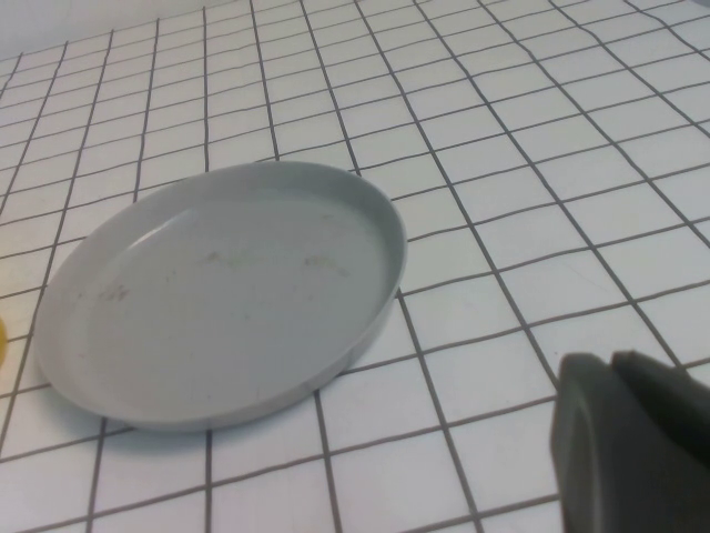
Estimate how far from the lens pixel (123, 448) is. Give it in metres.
0.295
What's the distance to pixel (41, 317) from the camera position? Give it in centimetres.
34.4
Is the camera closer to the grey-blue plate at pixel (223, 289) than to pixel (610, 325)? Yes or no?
no
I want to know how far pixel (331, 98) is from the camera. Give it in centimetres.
50.2
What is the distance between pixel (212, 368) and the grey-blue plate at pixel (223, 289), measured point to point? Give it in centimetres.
5.4
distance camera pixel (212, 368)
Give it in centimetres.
31.7
